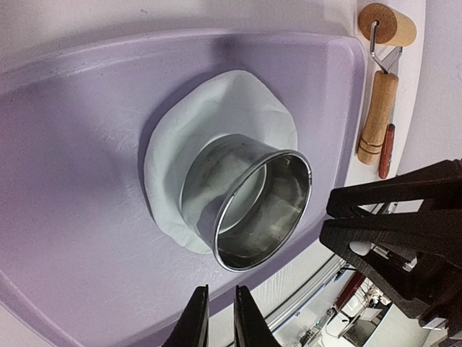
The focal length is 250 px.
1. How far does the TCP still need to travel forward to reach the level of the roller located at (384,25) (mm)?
Approx. 137 mm.
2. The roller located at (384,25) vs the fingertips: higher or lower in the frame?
In the frame, the roller located at (384,25) appears higher than the fingertips.
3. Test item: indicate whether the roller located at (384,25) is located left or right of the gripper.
The roller located at (384,25)? right.
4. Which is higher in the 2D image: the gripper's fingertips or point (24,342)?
In the 2D image, the gripper's fingertips appear higher than point (24,342).
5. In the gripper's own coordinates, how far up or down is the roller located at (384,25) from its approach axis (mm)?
Just 132 mm up.
